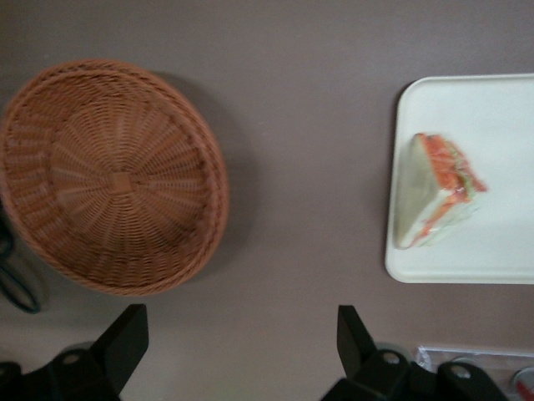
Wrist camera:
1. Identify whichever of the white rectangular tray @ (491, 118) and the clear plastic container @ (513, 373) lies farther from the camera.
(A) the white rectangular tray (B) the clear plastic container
B
